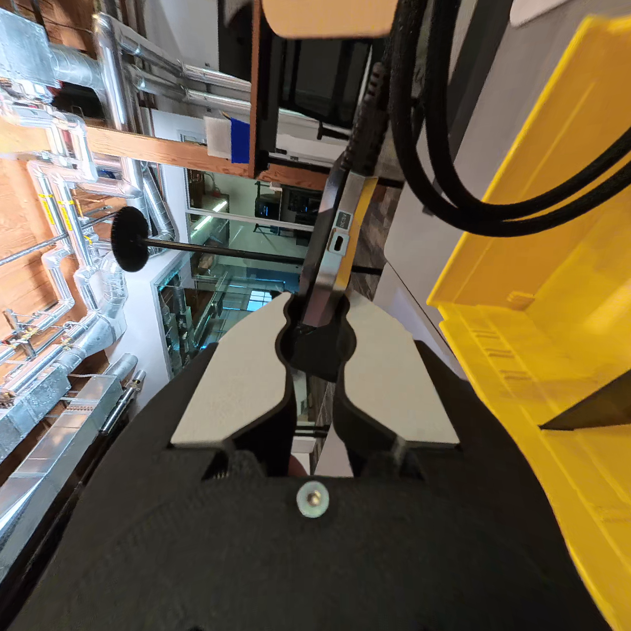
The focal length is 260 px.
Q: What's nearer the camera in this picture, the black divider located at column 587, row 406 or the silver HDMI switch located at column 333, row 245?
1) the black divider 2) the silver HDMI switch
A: 2
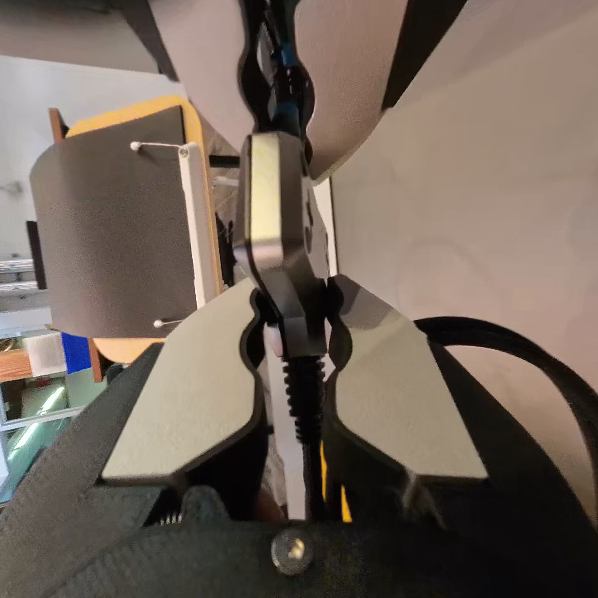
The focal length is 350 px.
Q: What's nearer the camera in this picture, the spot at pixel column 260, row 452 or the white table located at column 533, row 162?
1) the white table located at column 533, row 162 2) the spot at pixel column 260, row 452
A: 2
